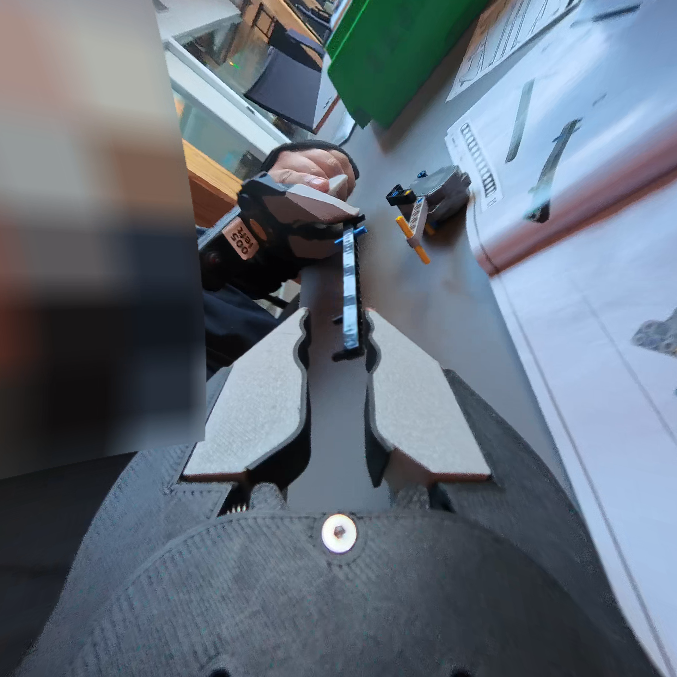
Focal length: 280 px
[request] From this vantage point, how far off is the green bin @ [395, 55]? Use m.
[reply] ~0.331 meters
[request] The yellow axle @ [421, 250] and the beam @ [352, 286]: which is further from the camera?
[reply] The yellow axle
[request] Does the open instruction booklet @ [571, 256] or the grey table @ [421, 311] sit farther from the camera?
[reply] The grey table
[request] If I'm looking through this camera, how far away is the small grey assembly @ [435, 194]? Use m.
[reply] ~0.199 meters
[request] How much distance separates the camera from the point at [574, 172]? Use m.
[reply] ~0.134 meters
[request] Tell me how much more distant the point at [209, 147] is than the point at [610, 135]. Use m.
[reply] ~4.021 meters
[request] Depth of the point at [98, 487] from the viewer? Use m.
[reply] ~0.244 meters
